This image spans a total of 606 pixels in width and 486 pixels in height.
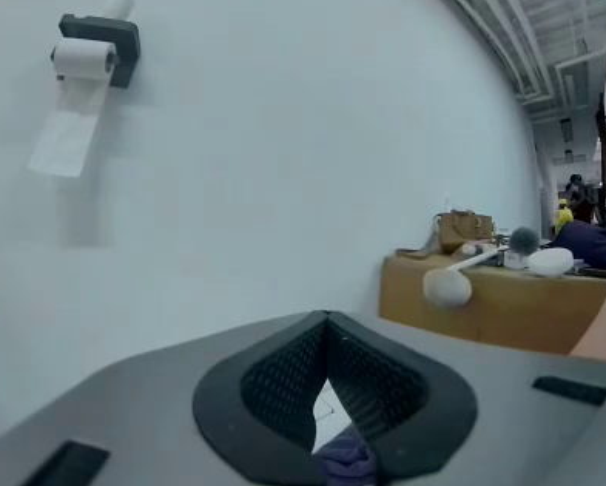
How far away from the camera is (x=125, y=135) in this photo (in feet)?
1.23

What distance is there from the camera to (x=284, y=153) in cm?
52.8

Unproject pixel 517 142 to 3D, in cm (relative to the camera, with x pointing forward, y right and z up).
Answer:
(150.8, 199.4, 86.2)

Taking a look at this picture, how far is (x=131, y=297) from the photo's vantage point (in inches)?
16.49

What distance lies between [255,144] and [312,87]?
24.0 centimetres

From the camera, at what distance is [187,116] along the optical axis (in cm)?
42.1

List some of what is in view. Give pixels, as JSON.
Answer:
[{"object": "toilet-roll holder", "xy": [127, 40]}]

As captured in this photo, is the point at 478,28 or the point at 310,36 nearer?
the point at 310,36

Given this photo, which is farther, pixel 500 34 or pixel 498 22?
pixel 500 34

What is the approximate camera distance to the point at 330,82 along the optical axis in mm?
562

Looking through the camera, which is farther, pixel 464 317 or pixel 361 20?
pixel 361 20

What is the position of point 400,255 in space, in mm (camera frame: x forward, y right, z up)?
(718, 312, -46)

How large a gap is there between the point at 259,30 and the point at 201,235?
1.762 ft

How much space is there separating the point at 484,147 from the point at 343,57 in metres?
1.10

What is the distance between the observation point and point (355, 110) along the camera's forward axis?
0.61m

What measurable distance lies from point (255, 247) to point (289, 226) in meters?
0.10

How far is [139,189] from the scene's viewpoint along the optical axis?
403 mm

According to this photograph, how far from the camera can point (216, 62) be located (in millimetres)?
424
